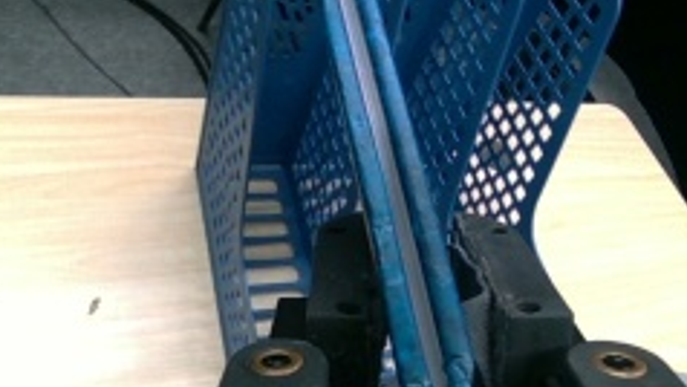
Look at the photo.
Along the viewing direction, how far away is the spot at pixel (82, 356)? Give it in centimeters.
Looks like 44.7 cm.
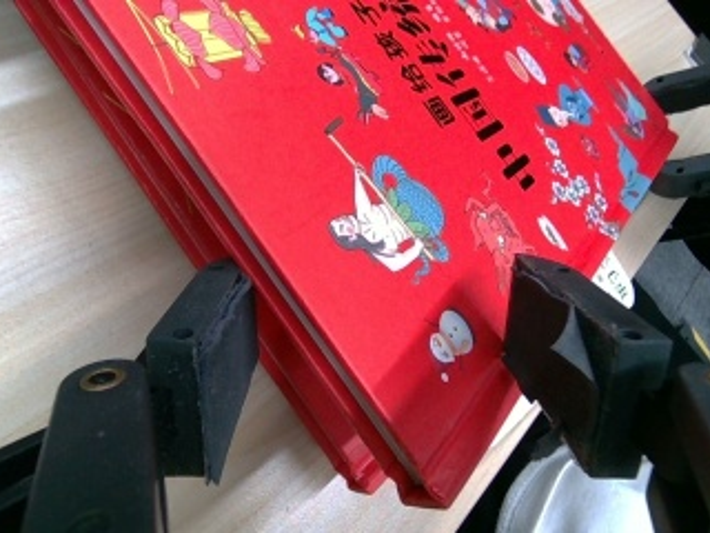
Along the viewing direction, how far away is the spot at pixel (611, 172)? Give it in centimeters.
Looks like 19.9 cm.
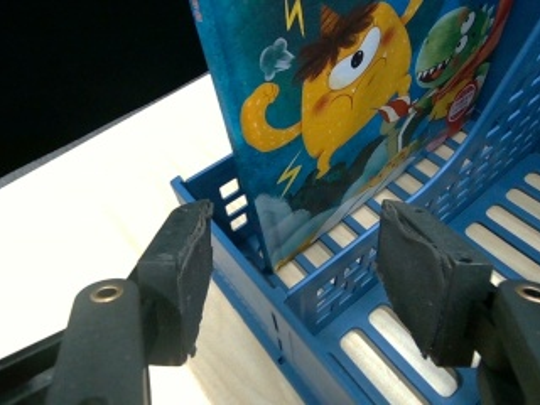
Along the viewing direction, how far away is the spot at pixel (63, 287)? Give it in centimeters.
Looks like 26.2 cm.
